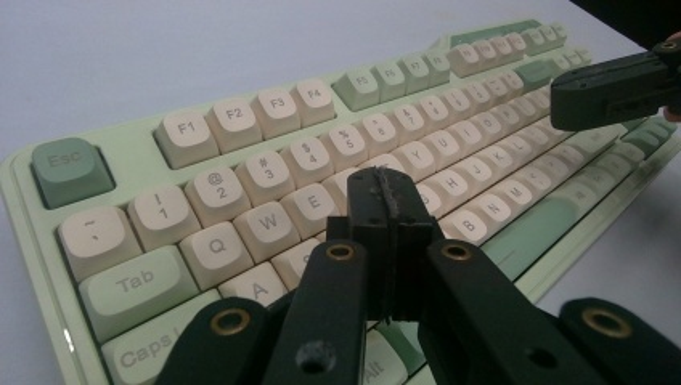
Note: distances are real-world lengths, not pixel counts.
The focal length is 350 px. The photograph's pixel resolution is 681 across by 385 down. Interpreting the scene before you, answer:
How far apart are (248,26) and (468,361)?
247 mm

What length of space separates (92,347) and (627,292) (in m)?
0.237

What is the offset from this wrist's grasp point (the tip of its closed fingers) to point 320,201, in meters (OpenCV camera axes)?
(-0.017, 0.001, 0.019)

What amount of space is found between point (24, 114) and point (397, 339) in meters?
0.189

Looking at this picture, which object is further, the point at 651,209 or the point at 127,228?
the point at 651,209

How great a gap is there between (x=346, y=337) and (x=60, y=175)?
10.5cm

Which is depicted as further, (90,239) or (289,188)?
(289,188)

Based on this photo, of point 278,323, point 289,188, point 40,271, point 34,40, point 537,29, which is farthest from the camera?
point 537,29

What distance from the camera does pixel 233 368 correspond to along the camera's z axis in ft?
0.159

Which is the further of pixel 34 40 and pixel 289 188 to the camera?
pixel 34 40

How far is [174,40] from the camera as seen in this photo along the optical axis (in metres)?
0.214

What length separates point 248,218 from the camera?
0.388 ft

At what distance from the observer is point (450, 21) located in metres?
0.327

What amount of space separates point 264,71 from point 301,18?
0.076 meters

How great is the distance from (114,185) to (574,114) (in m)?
0.191

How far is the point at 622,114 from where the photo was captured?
155 mm

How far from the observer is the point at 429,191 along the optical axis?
0.148m

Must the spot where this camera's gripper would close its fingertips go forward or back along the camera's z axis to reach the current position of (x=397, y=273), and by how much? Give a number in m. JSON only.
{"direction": "back", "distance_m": 0.034}

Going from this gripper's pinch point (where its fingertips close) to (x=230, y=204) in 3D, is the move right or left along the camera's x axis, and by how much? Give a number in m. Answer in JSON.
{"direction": "left", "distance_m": 0.047}

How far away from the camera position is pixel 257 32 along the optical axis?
0.787ft

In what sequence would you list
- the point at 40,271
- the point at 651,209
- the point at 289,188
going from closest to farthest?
the point at 40,271 → the point at 289,188 → the point at 651,209

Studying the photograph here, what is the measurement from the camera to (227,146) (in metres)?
0.135

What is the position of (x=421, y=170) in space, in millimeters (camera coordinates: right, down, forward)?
(36, -10, 155)

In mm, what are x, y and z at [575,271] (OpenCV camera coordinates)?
(124, 42, 183)

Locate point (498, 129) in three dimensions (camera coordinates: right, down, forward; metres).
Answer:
(0.085, -0.034, 0.186)

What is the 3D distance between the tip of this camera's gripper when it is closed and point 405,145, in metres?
0.057

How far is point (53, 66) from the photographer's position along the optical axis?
0.590 feet
